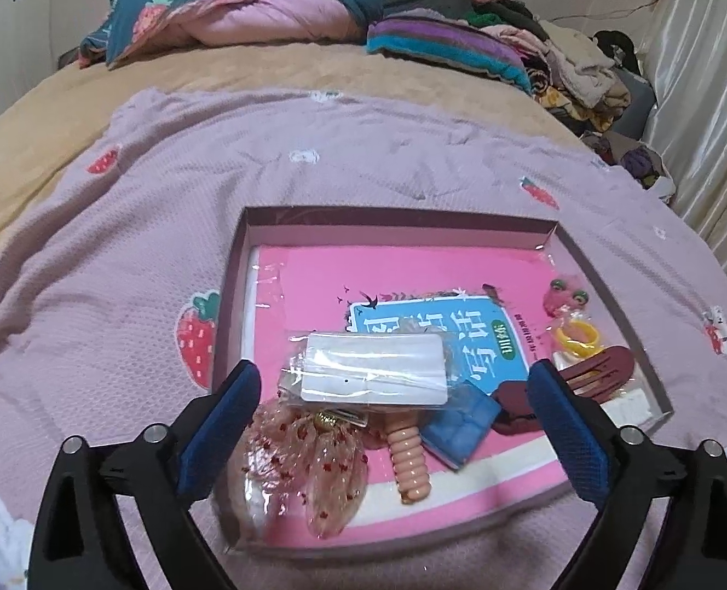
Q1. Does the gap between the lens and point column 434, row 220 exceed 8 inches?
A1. Yes.

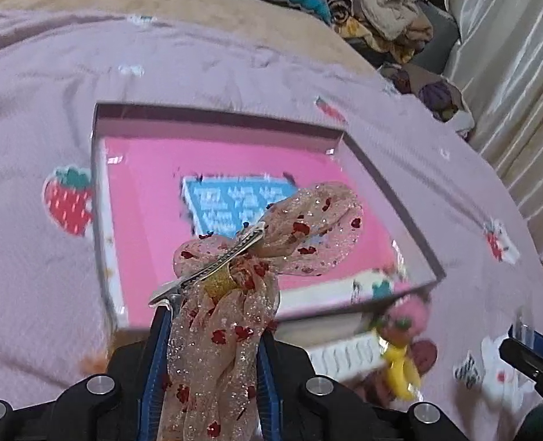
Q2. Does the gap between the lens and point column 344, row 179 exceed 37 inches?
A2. No.

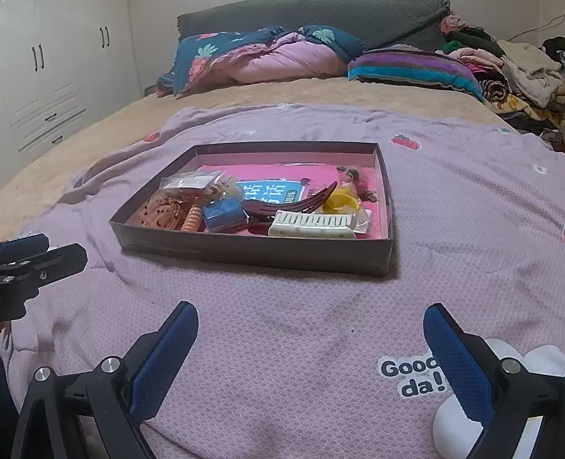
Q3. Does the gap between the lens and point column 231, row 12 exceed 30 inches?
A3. Yes.

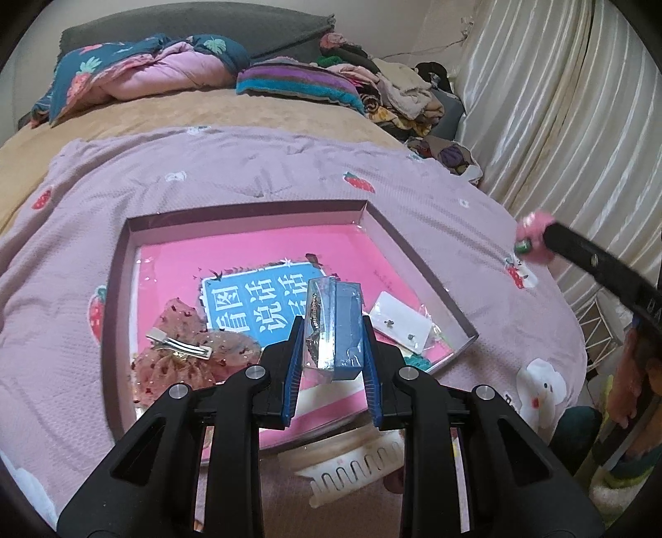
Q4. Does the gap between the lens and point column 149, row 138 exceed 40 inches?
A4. No.

